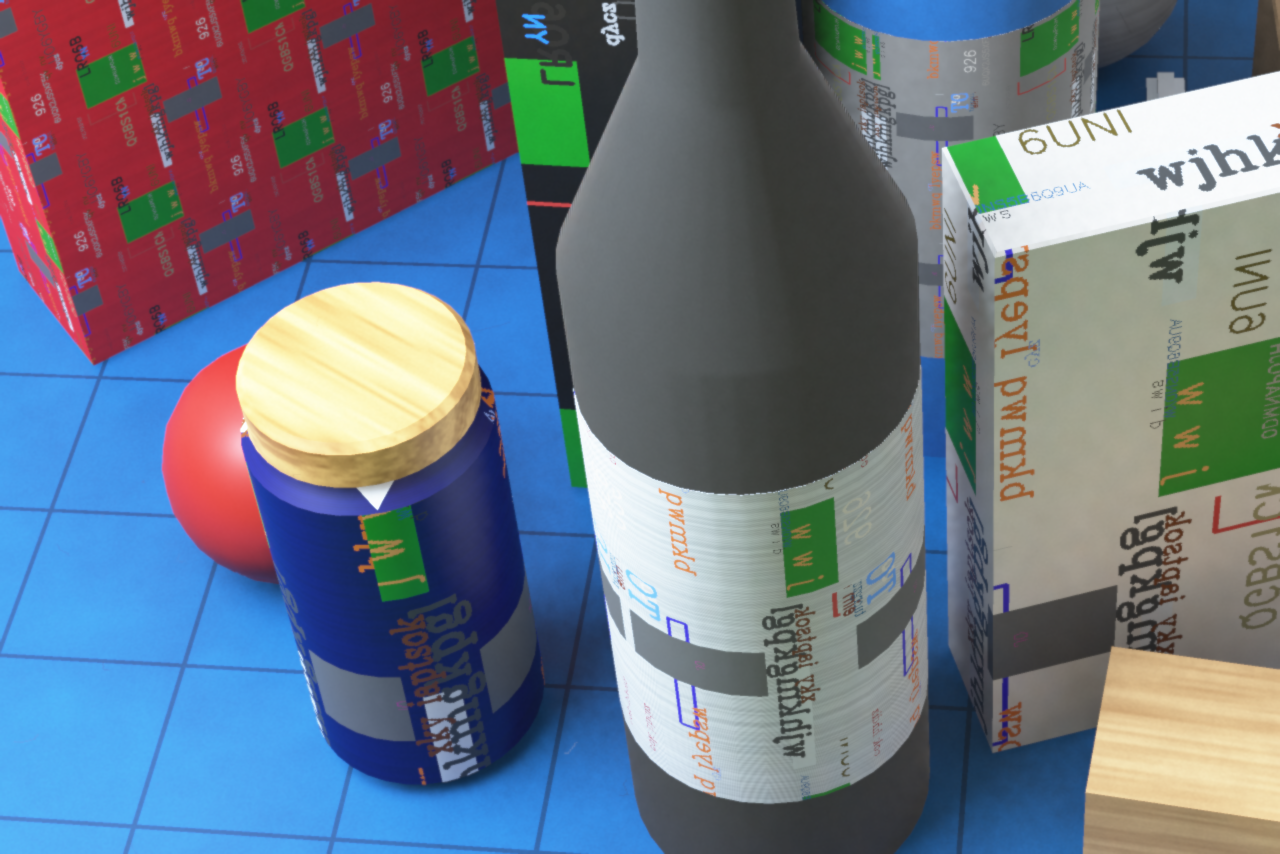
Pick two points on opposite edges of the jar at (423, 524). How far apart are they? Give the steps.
Real size ≈ 5.9 cm
Edge pixels: (274, 565), (512, 501)
Size in the image = √((512 - 274)² + (565 - 501)²) = 246 px
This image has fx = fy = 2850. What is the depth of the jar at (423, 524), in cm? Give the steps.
Distance = focal length × real size / size in the image = 2850 × 5.9 / 246 = 68.4 cm
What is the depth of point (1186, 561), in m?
0.692
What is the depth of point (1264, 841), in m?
0.658
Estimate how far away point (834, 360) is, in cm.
57.5
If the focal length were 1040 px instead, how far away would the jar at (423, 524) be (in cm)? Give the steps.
Distance = focal length × real size / size in the image = 1040 × 5.9 / 246 = 24.9 cm
